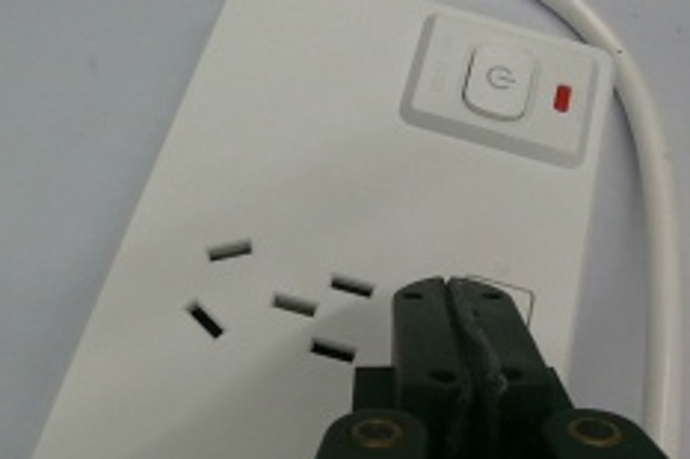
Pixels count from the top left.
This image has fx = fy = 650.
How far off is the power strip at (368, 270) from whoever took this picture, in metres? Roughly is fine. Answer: approx. 0.12 m
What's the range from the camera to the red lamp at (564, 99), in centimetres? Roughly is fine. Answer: approx. 13 cm
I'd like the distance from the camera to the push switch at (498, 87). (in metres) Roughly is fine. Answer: approx. 0.13 m
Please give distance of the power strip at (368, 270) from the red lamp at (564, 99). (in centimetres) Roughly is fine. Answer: approx. 6 cm
